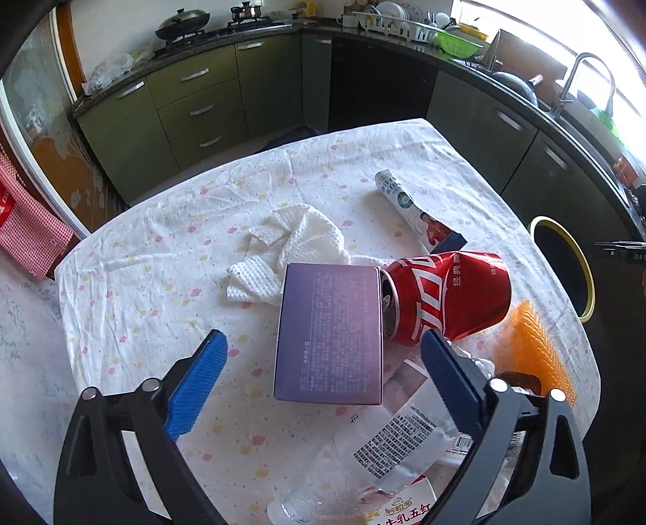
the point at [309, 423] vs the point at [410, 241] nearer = the point at [309, 423]
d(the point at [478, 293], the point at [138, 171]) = 1.522 m
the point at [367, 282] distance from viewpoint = 0.135 m
